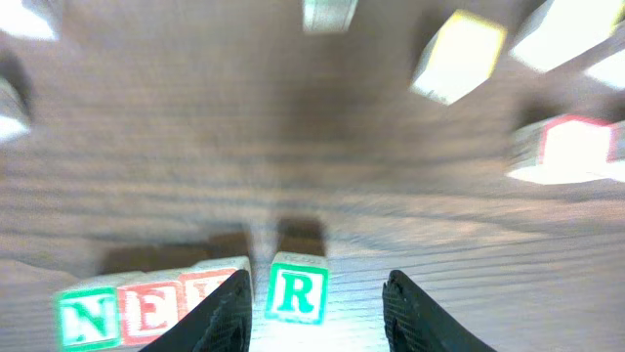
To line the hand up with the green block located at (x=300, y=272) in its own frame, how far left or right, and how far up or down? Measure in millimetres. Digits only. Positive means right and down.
[-7, 42]
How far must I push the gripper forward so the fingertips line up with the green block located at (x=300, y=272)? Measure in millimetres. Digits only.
52
